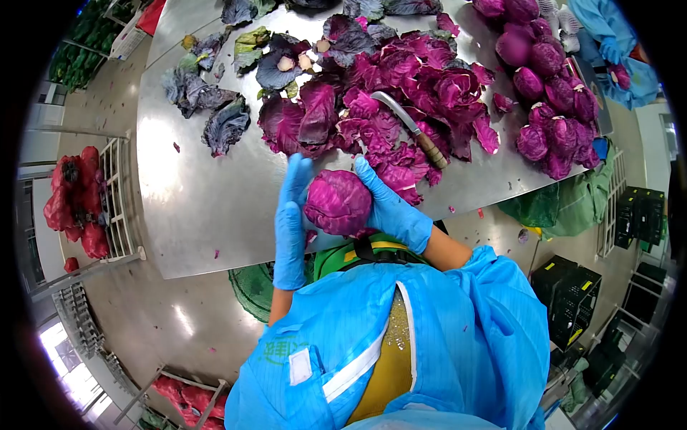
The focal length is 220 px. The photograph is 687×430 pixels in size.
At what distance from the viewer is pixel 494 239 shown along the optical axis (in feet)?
4.21

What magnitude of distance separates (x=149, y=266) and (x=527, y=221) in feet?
8.84

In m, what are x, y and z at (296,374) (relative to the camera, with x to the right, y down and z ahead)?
(-0.047, 0.145, 0.152)

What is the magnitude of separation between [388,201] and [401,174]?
0.12m

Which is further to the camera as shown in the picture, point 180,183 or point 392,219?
point 180,183

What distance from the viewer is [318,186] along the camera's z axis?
0.30m

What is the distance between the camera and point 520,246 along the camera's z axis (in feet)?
4.22

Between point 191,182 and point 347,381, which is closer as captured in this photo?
point 347,381

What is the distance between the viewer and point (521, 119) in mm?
431

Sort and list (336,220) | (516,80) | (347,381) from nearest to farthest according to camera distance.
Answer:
(347,381), (336,220), (516,80)

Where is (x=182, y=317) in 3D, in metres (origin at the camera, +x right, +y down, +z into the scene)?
(-1.446, 0.924, 1.318)

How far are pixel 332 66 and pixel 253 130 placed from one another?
0.22m

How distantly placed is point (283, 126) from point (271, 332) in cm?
36.2

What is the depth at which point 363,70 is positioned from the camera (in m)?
0.38

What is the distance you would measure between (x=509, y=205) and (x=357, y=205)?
3.897ft

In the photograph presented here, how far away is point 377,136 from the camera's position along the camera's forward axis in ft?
1.35

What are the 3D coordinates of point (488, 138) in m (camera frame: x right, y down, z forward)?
(0.323, -0.168, 0.420)

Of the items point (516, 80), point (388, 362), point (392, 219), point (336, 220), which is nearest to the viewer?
point (388, 362)

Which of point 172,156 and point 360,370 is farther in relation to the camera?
point 172,156

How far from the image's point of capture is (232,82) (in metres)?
0.41

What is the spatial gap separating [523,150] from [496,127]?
9.1 cm

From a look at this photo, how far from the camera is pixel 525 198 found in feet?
2.71

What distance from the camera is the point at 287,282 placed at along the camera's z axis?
0.34 meters
